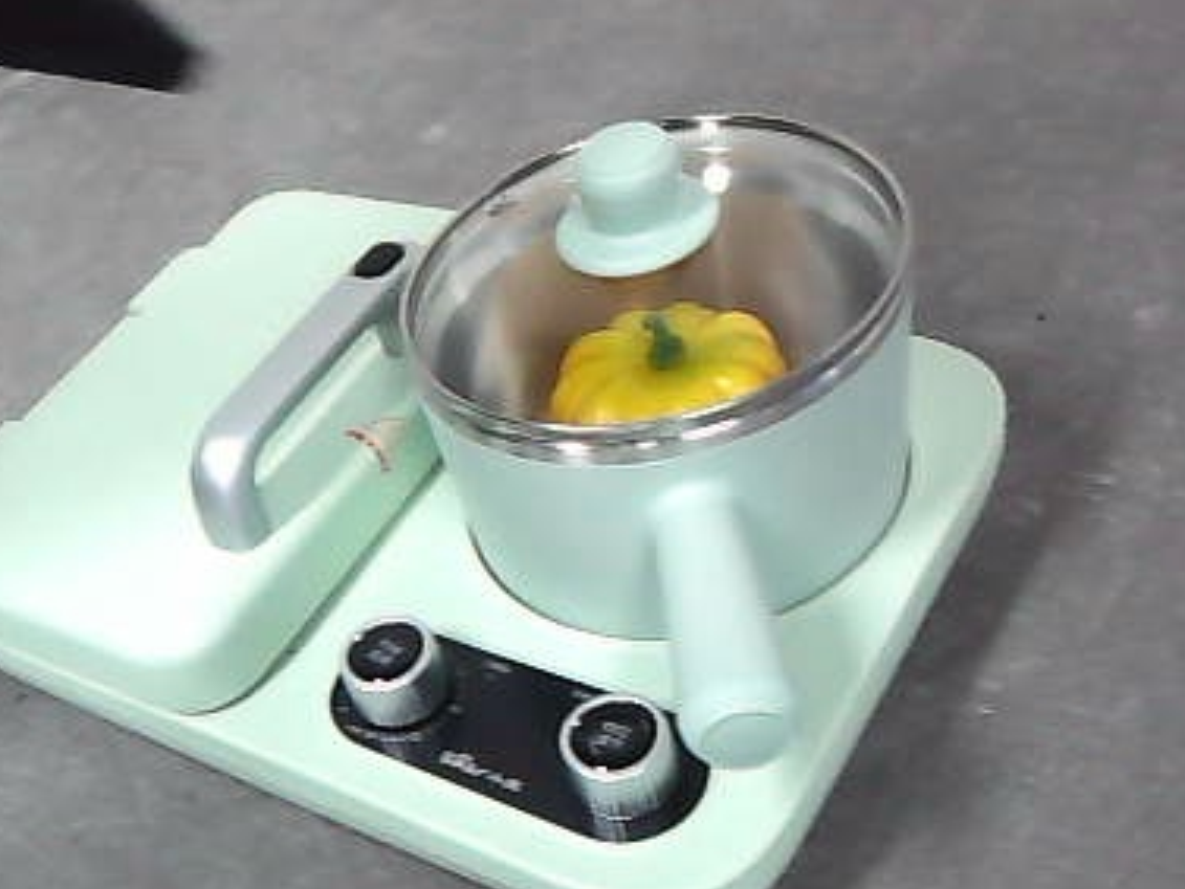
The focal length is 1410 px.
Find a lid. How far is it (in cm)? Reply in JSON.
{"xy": [768, 221], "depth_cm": 46.8}
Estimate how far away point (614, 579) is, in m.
0.447
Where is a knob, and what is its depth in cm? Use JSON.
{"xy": [397, 676], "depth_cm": 45.7}
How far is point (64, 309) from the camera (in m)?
0.810
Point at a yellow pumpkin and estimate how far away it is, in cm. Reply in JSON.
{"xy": [683, 356], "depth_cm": 46.8}
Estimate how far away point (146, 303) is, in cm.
62.8
